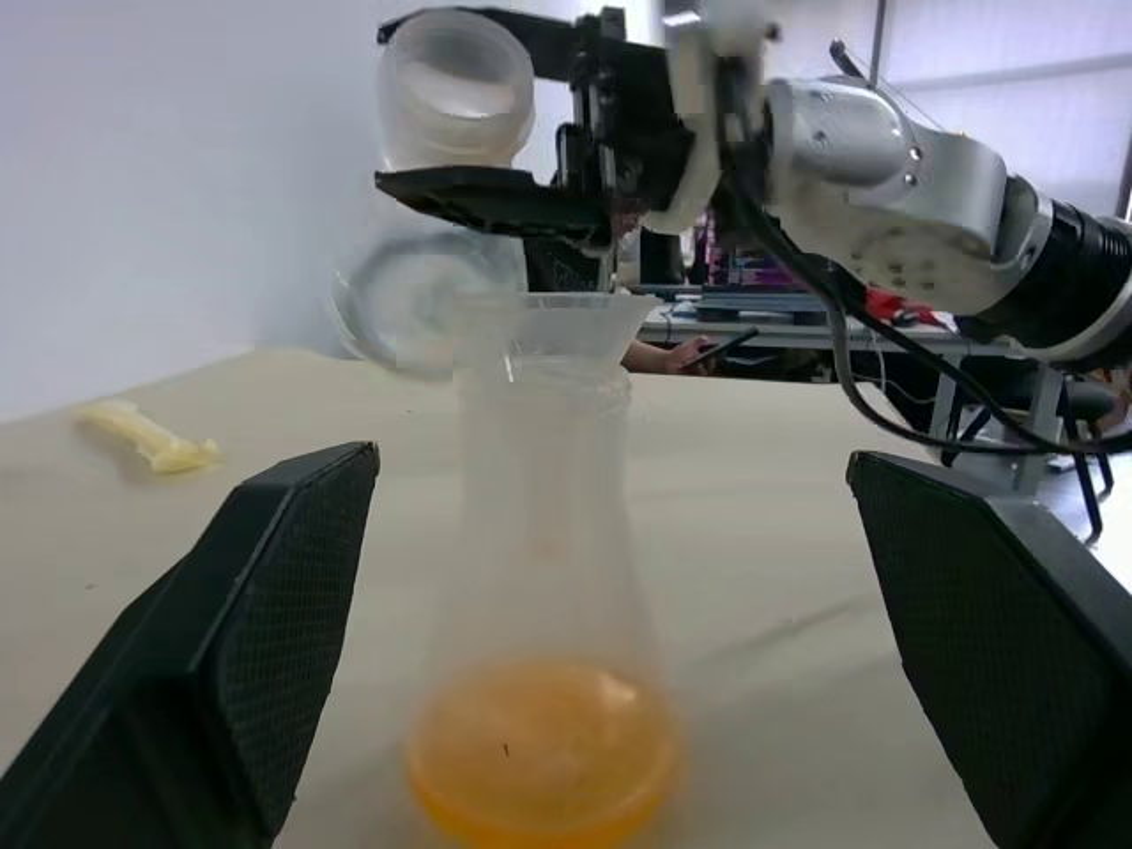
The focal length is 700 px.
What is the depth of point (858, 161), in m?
0.259
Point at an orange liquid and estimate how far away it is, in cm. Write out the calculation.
Pixel: (543, 772)
Edges: (407, 754), (678, 754)
Size in pixels = 678 − 407 = 271 px
Actual size ≈ 8.7 cm
Distance from the camera = focal length × actual size ÷ size in pixels = 700 × 8.7 ÷ 271 = 22.5 cm
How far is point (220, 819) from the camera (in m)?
0.062
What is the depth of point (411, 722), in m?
0.236
